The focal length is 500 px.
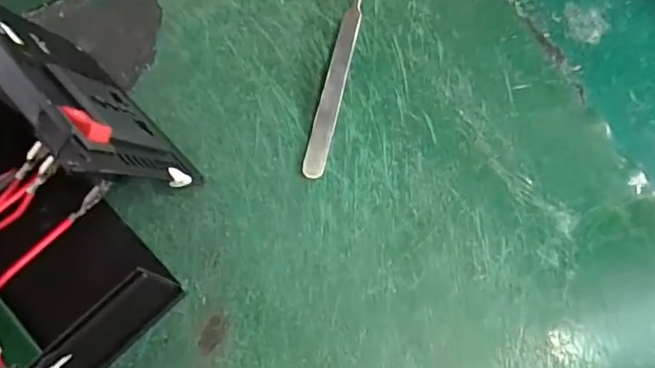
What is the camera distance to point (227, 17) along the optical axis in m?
0.252

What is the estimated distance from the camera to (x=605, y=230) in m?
0.224

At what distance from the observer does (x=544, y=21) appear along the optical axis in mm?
260

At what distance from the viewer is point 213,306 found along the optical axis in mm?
211

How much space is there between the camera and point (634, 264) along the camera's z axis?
217 mm

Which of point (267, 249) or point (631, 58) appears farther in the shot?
point (631, 58)

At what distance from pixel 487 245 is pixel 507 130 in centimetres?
5.7

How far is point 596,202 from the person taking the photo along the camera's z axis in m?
0.229

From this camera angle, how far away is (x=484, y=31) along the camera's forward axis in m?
0.254

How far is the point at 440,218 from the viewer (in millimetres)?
226

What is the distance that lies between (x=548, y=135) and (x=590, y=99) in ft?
0.100

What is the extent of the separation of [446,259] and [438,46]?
10.7 cm

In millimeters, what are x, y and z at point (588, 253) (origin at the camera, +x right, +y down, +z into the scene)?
(113, 30, 220)

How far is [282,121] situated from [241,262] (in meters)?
0.069

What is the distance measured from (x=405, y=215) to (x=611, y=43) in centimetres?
14.2

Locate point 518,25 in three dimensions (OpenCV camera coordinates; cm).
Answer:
(9.6, -8.0, 25.6)

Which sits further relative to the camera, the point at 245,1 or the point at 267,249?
the point at 245,1

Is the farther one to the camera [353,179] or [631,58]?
[631,58]

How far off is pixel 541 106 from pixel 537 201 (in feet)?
0.158

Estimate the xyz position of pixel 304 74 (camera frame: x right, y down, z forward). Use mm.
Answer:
(-11, -53, 245)

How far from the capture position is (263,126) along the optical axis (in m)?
0.237
